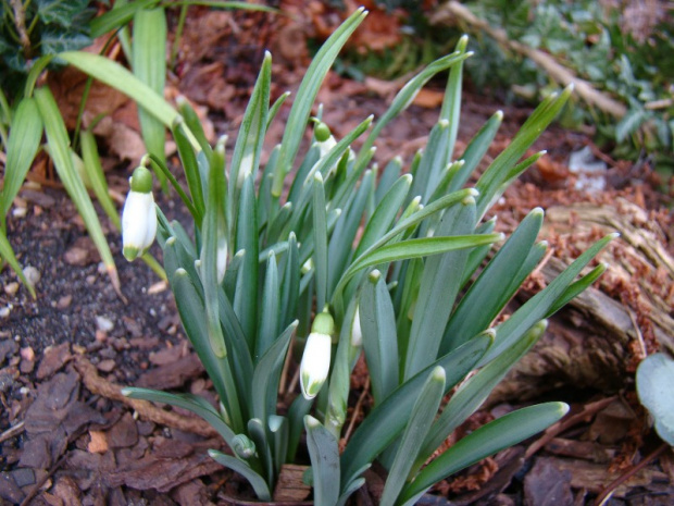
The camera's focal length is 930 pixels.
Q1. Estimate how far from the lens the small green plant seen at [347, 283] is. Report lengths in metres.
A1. 0.268 meters

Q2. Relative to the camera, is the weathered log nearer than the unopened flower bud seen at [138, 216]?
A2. No

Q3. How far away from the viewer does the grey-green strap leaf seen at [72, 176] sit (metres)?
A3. 0.338 meters

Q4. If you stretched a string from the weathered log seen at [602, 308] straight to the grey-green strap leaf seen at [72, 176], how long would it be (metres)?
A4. 0.197 meters

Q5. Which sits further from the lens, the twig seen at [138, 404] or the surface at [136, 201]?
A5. The twig seen at [138, 404]

